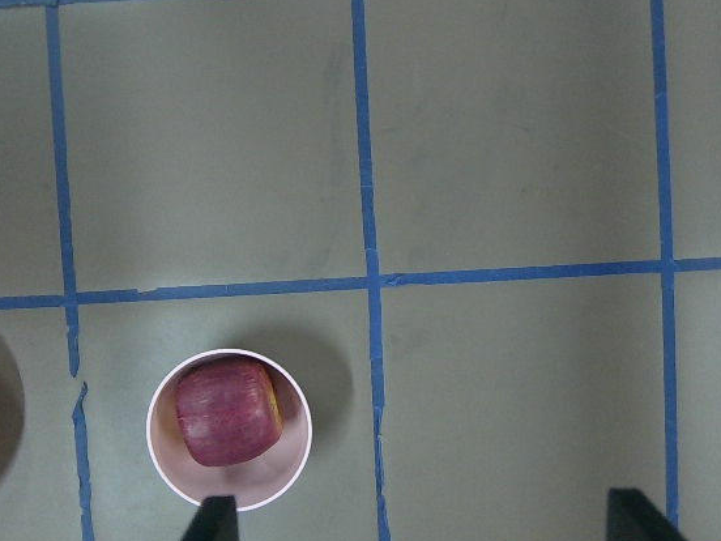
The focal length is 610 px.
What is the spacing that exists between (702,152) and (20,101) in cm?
54.1

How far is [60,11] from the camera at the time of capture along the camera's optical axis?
48.5cm

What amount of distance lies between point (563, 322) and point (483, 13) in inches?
9.87

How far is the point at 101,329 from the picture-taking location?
49.2cm

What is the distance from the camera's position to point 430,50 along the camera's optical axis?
47.9 centimetres

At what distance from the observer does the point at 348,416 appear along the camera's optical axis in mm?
490

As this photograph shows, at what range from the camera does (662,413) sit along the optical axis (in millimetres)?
482

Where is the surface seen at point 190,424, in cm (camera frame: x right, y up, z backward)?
(-12.5, -11.3, -44.4)

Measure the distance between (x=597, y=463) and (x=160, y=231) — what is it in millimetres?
399

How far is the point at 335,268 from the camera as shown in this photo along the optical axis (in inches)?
19.15

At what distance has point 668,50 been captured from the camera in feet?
1.56

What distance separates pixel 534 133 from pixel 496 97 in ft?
0.14

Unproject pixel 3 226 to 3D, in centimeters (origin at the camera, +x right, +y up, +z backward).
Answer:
(-28.6, 3.5, -49.1)

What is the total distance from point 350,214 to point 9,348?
296 mm

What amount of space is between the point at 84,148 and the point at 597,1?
1.377 feet

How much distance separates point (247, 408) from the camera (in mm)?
443

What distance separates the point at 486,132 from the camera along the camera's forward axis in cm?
48.0

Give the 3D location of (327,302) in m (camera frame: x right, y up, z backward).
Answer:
(-0.027, -0.026, -0.488)
